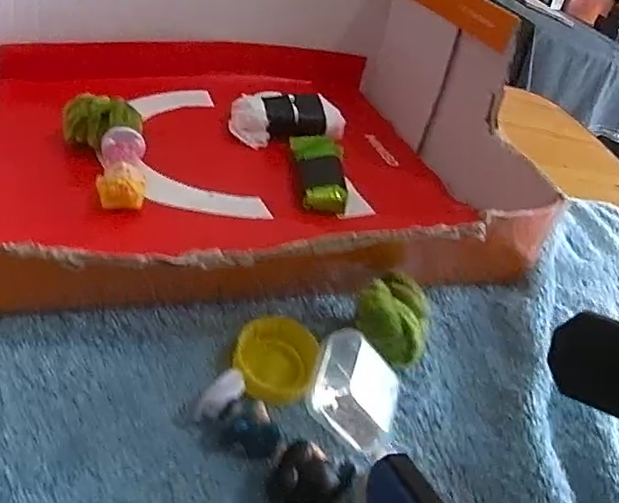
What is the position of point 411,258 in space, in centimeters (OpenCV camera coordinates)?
(4.1, 0.2, 21.2)

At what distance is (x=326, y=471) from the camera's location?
0.477ft

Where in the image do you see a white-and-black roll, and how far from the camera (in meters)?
(283, 115), 0.298 meters

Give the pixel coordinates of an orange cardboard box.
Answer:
(231, 277)

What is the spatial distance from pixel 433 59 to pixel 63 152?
227 millimetres

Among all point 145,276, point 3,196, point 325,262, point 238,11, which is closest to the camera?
point 145,276

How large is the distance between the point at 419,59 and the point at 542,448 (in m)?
0.248

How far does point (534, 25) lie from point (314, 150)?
73.0cm

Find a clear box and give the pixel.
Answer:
[353,391]

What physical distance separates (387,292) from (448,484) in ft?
0.232

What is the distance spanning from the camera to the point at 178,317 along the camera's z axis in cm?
19.2

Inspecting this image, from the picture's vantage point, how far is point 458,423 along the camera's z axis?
0.192 meters

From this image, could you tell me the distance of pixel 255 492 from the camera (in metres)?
0.151

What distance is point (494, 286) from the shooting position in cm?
26.2

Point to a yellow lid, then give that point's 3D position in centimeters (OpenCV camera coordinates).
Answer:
(273, 356), at (-1.2, 3.7, 18.6)

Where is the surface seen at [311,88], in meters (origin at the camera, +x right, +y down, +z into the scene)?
(0.006, -0.115, 0.373)

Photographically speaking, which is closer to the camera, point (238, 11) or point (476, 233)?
point (476, 233)

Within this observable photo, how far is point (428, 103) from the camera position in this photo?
1.085ft

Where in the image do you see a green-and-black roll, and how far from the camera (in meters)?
(319,175), 0.266 meters

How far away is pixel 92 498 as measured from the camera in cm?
13.4

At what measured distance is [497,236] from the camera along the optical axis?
0.218 meters

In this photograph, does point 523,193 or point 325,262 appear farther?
point 523,193
